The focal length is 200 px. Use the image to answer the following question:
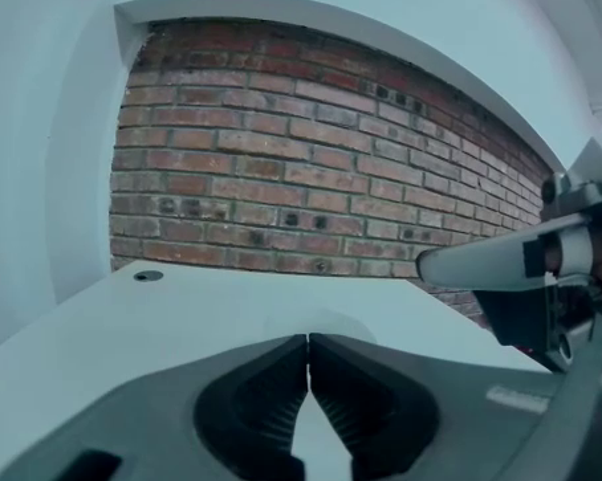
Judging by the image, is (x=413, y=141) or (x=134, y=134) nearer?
(x=134, y=134)

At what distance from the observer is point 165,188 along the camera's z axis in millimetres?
434

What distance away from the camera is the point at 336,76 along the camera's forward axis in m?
0.457

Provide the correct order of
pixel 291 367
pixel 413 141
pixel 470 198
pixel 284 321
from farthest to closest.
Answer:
pixel 470 198 → pixel 413 141 → pixel 284 321 → pixel 291 367

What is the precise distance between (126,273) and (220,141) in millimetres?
383

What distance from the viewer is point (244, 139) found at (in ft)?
1.480

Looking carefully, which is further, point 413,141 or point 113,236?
point 413,141

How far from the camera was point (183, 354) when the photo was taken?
0.670 feet

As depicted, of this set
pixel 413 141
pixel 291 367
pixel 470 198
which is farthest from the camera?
pixel 470 198

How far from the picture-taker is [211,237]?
18.79 inches

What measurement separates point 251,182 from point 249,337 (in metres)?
0.354

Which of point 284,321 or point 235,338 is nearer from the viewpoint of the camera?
point 235,338

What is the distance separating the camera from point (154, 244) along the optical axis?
0.451m

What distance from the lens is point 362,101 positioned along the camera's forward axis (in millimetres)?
483

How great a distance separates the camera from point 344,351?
0.284 feet

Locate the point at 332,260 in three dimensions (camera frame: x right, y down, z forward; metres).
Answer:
(0.086, 0.055, 0.549)

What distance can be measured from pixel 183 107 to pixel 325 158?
0.387m

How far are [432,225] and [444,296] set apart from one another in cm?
29.8

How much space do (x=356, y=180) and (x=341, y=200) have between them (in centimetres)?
6.9

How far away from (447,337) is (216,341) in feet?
1.269

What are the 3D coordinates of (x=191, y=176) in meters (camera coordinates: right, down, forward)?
(-0.267, -0.157, 0.442)

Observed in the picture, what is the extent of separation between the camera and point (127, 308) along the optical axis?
0.257m

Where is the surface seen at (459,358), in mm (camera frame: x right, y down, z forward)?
(249, 185, 239)
